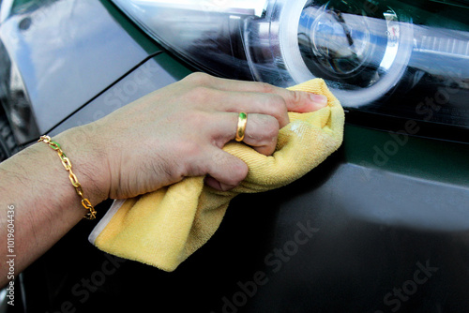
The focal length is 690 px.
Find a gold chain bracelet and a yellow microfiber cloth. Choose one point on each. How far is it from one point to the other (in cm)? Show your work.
Gold chain bracelet: at (70, 176), depth ≈ 48.8 cm
Yellow microfiber cloth: at (205, 206), depth ≈ 49.8 cm
Difference across the image ≈ 9.8 cm
Depth difference = 49.8 − 48.8 = 1.0 cm
Distance = √(difference across the image² + depth difference²) = √(9.8² + 1.0²) = 9.9 cm
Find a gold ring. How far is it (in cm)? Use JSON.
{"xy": [241, 126], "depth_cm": 48.5}
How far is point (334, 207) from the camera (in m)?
0.497
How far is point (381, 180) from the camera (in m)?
0.492
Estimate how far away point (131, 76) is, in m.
0.561
